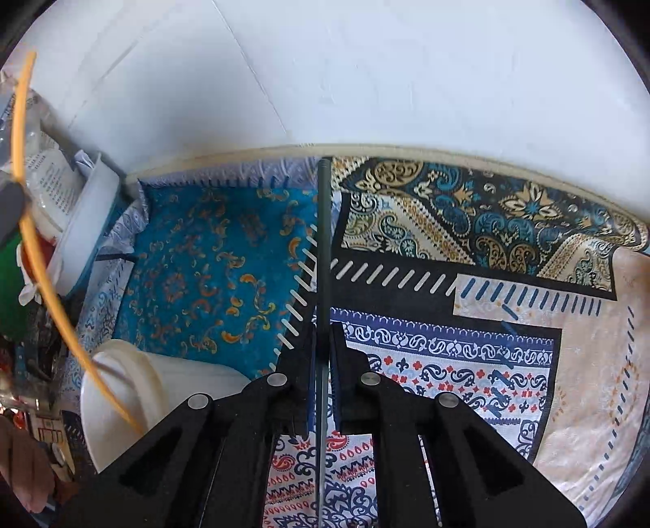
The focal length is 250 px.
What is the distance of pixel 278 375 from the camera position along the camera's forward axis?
0.264ft

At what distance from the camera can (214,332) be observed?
0.581 feet

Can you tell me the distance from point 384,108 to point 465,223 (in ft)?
0.313

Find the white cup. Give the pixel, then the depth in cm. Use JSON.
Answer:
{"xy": [122, 390], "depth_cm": 6.8}

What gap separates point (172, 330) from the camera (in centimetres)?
19.0

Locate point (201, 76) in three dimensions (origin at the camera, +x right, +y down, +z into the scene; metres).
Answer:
(-0.075, -0.124, 0.113)

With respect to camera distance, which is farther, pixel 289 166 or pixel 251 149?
pixel 251 149

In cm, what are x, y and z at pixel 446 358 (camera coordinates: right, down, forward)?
(7.5, 5.2, 12.6)

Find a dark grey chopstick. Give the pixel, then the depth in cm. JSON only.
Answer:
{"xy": [324, 228], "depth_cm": 10.1}

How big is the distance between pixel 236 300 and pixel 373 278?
10.1cm

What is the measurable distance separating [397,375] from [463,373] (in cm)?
4.1

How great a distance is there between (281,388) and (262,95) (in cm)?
15.6

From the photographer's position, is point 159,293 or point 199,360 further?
point 159,293

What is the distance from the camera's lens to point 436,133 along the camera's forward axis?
11.6 cm

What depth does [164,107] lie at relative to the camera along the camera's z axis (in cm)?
14.2

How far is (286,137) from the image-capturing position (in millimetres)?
157

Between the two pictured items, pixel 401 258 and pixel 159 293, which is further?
pixel 159 293

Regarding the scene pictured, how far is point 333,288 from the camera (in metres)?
0.163

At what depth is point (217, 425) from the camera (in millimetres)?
63
